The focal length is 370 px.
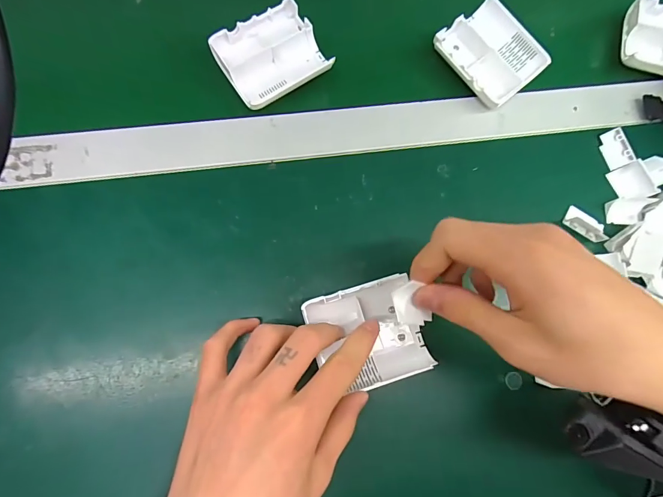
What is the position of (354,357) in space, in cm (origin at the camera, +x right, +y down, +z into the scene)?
(1.4, 6.5, 22.0)

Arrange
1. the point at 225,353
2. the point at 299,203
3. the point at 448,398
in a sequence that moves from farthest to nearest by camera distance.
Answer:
1. the point at 448,398
2. the point at 299,203
3. the point at 225,353

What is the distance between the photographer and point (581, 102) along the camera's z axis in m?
0.344

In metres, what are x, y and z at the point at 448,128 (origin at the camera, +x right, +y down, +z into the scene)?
(0.100, -0.103, 0.327)

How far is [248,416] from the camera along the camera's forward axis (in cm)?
19.1

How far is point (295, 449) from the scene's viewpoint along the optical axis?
0.183 metres

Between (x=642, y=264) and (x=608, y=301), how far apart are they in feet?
0.578

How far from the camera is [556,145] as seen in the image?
0.341 metres

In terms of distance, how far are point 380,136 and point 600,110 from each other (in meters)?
0.200

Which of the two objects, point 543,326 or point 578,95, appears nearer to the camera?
point 543,326

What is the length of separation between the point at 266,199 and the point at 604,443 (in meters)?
0.266

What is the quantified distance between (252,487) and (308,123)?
25.8cm

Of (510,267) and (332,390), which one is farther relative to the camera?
(332,390)

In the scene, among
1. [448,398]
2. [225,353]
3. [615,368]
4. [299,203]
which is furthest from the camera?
[448,398]

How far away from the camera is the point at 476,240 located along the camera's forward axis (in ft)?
0.632

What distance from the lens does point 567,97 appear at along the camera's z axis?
0.344 metres

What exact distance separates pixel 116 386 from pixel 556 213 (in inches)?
14.69

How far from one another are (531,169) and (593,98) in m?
0.089

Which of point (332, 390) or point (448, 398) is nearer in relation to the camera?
point (332, 390)

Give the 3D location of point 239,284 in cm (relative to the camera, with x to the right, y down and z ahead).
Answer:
(-7.1, 2.8, 28.4)

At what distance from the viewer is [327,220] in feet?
1.000

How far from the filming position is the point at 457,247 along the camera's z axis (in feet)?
0.649

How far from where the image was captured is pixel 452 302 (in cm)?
21.4
